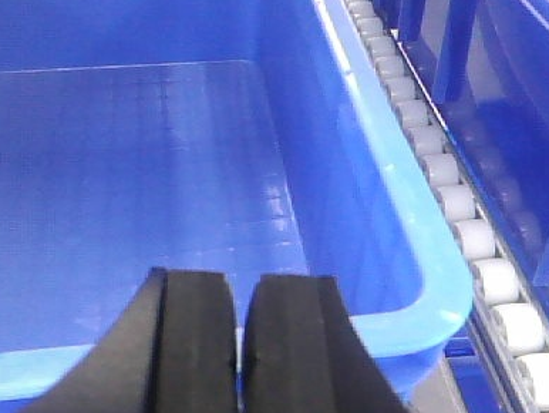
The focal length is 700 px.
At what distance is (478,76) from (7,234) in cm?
32.2

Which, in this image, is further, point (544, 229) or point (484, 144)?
point (484, 144)

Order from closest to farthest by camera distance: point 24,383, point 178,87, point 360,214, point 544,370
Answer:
point 24,383 < point 360,214 < point 544,370 < point 178,87

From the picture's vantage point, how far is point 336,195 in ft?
1.089

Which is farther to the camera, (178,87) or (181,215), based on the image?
(178,87)

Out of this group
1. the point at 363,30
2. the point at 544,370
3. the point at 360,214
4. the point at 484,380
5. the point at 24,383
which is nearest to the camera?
the point at 24,383

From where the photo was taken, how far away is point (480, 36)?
0.454m

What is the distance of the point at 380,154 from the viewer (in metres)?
0.266

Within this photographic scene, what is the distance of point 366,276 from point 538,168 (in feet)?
0.550

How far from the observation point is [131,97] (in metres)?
0.550

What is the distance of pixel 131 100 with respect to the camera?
54.7 centimetres

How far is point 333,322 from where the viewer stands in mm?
110

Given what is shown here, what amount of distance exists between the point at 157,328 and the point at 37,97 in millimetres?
488

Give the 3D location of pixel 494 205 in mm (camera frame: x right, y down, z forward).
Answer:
(144, -1, 478)

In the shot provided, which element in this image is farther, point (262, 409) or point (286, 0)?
point (286, 0)

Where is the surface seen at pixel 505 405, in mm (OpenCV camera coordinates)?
(125, 108, 404)

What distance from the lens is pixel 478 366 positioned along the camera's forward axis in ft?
1.437

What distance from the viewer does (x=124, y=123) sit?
1.730 feet

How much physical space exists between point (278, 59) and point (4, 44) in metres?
0.235

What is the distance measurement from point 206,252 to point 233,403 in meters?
0.345

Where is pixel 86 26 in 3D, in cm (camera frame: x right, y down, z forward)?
(-15.2, -14.6, 55.3)

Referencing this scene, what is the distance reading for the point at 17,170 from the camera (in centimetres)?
48.4

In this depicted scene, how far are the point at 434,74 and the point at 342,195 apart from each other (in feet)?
0.840
